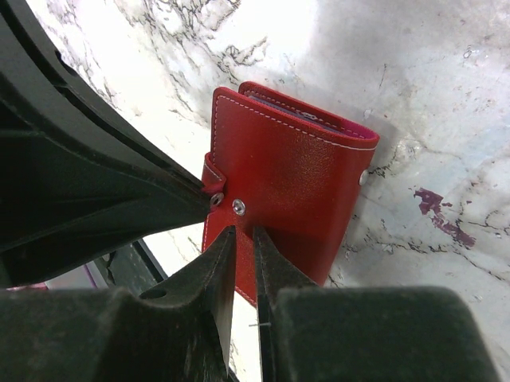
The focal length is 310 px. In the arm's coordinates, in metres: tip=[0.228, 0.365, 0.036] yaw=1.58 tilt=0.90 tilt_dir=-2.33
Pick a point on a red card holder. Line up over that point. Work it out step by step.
Red card holder: pixel (288, 158)
Spot straight below the gripper: (251, 231)
Offset right in the picture: about 0.023 m
Offset up in the picture: about 0.038 m
Picture right, in the arm's axes = (cos(yaw), sin(yaw)) = (cos(1.58), sin(1.58)) = (-0.009, 1.000)
Picture up, in the arm's axes = (-sin(yaw), cos(yaw)) = (-1.000, -0.009)
Move = offset right * picture right + offset up * picture up = 0.023 * (-0.009, 1.000) + 0.038 * (-1.000, -0.009) = (-0.038, 0.023) m
New position = tip + move = (0.228, 0.365) + (-0.038, 0.023) = (0.190, 0.388) m
Length of the move = sqrt((-0.038)^2 + 0.023^2) = 0.044 m
Lined up to begin with (within 0.02 m)? 0.044 >= 0.02, so no
